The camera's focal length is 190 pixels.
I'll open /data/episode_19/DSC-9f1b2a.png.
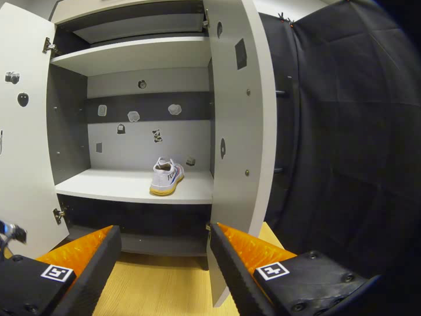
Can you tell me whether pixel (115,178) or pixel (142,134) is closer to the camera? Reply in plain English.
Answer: Of pixel (115,178) and pixel (142,134), nearest the camera position is pixel (115,178).
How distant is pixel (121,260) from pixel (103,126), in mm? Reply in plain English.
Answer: Going straight from pixel (103,126) to pixel (121,260) covers 596 millimetres.
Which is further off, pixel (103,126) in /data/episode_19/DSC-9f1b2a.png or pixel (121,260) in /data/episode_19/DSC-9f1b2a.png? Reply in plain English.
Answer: Comparing pixel (121,260) in /data/episode_19/DSC-9f1b2a.png and pixel (103,126) in /data/episode_19/DSC-9f1b2a.png, the more distant object is pixel (103,126) in /data/episode_19/DSC-9f1b2a.png.
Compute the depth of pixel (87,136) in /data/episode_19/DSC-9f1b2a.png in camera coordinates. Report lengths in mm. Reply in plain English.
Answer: Looking through the camera, pixel (87,136) in /data/episode_19/DSC-9f1b2a.png is about 625 millimetres away.
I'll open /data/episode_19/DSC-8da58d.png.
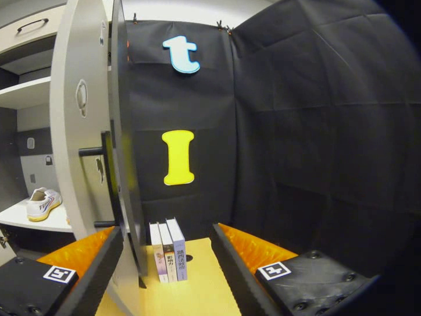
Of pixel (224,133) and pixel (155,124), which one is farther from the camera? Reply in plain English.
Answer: As for pixel (155,124) and pixel (224,133), the farther away is pixel (224,133).
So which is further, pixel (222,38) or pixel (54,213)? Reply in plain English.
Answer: Of pixel (222,38) and pixel (54,213), the one with the larger depth is pixel (222,38).
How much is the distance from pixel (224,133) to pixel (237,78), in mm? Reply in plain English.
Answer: Measured point to point, pixel (224,133) and pixel (237,78) are 399 millimetres apart.
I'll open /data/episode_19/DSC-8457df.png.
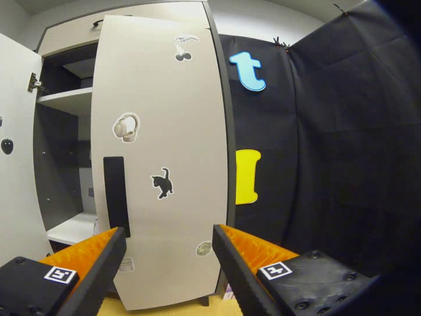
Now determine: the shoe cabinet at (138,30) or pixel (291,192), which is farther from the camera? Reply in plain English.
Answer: Between the shoe cabinet at (138,30) and pixel (291,192), the one lying at greater depth is pixel (291,192).
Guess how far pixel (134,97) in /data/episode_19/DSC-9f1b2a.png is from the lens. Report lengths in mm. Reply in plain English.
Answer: The distance from the camera to pixel (134,97) in /data/episode_19/DSC-9f1b2a.png is 637 millimetres.
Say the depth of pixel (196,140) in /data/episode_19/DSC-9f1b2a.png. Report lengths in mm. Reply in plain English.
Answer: The camera depth at pixel (196,140) in /data/episode_19/DSC-9f1b2a.png is 696 millimetres.
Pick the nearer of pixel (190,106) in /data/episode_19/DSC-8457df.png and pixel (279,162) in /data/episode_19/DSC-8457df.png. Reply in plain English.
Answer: Pixel (190,106) in /data/episode_19/DSC-8457df.png and pixel (279,162) in /data/episode_19/DSC-8457df.png differ in depth, and the closer of them is pixel (190,106) in /data/episode_19/DSC-8457df.png.
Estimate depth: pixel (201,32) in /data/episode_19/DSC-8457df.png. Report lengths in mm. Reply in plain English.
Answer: The camera sees pixel (201,32) in /data/episode_19/DSC-8457df.png at a depth of 365 millimetres.
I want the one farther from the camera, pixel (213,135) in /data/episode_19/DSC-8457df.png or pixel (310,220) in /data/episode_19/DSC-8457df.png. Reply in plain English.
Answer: Between pixel (310,220) in /data/episode_19/DSC-8457df.png and pixel (213,135) in /data/episode_19/DSC-8457df.png, the one that lies farther from the camera is pixel (310,220) in /data/episode_19/DSC-8457df.png.
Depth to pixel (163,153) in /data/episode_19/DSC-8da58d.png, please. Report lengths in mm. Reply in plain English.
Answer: The camera depth at pixel (163,153) in /data/episode_19/DSC-8da58d.png is 942 millimetres.
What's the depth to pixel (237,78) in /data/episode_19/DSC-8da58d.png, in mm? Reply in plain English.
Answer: In camera coordinates, pixel (237,78) in /data/episode_19/DSC-8da58d.png has a depth of 1046 millimetres.
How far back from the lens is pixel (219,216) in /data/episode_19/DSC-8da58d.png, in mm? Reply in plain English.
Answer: The camera sees pixel (219,216) in /data/episode_19/DSC-8da58d.png at a depth of 1141 millimetres.
